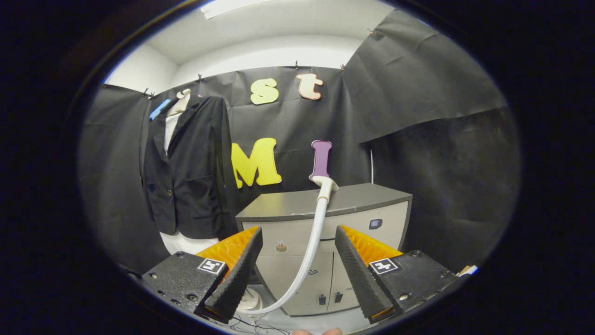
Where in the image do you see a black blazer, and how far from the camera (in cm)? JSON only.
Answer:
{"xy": [190, 172], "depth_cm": 39.4}

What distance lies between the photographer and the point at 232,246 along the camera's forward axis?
0.097m

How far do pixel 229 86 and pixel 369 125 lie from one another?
0.997 metres

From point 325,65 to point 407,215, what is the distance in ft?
4.150

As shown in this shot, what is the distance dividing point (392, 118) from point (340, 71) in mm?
711

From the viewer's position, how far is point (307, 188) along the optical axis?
0.953 m

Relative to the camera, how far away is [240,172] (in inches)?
32.69

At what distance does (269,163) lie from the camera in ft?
2.854

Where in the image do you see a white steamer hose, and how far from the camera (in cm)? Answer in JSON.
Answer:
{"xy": [313, 242], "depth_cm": 29.5}

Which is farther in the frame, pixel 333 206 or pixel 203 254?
pixel 333 206

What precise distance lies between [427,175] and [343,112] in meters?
0.711

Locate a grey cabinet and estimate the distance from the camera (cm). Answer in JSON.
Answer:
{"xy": [298, 207], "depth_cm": 43.2}

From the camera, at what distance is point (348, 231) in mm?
129

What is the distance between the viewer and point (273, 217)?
364 mm

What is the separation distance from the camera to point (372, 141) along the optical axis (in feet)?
2.901

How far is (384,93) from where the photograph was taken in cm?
55.8

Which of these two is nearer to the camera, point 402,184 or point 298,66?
point 402,184

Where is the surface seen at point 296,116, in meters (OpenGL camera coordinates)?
(-0.031, 0.383, -0.882)

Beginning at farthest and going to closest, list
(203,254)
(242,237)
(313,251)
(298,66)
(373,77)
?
(298,66)
(373,77)
(313,251)
(242,237)
(203,254)

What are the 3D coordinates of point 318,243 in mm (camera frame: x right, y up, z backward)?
(37, -188, -296)
